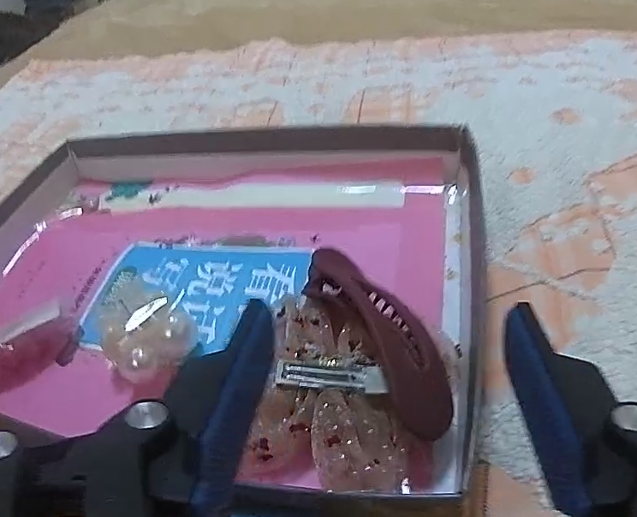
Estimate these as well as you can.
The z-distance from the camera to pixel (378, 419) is 17.9 cm.
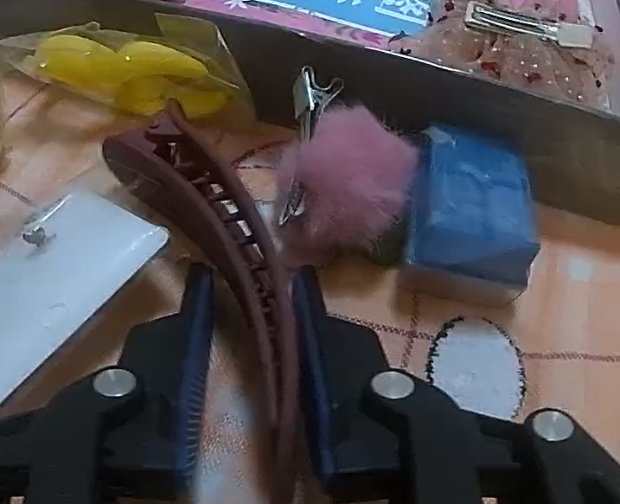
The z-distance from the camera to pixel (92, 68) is 14.3 cm.
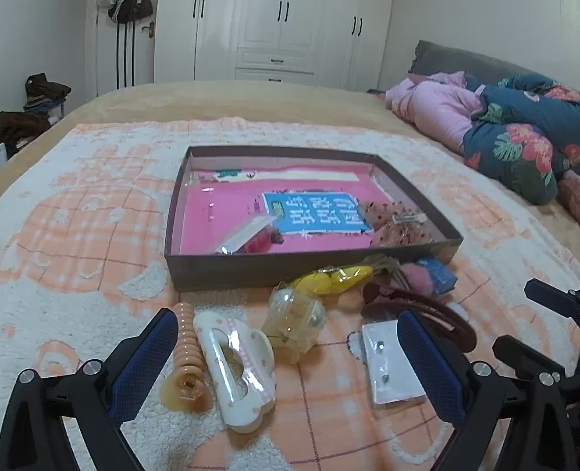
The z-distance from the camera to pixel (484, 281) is 25.8 cm.
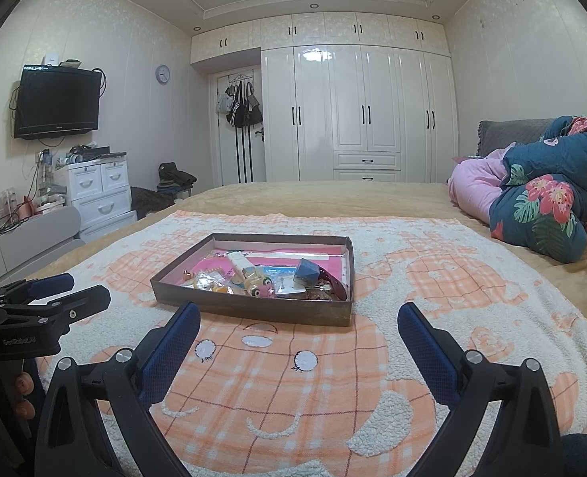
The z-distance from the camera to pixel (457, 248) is 46.6 cm.
